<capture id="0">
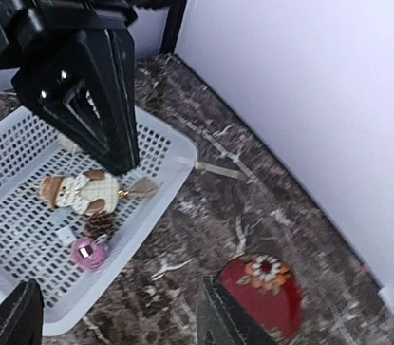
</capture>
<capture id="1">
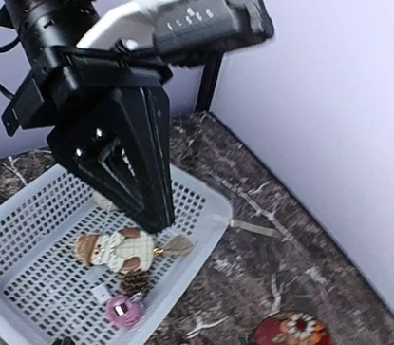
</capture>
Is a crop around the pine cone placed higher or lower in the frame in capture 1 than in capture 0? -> lower
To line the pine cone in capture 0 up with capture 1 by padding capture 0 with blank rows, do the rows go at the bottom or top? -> top
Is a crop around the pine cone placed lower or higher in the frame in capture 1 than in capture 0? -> lower
